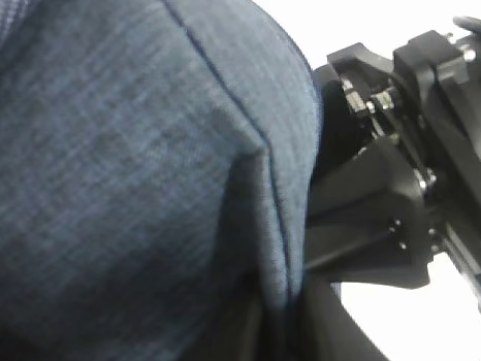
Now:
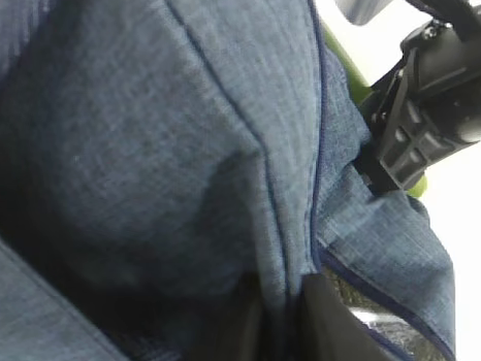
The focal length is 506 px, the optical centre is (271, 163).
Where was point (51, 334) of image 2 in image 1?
out of view
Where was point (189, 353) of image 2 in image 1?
on the gripper
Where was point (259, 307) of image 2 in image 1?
on the gripper
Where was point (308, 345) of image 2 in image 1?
on the gripper
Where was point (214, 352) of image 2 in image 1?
on the gripper
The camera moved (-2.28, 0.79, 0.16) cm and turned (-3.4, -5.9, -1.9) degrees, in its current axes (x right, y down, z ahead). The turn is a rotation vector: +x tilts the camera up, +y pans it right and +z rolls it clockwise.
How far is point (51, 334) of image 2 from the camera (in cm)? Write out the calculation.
In image 1: out of view, so can't triangulate
Estimated depth ≈ 11.0 cm
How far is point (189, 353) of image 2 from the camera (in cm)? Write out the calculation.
In image 1: it moves with the camera, so can't triangulate
Estimated depth ≈ 8.2 cm
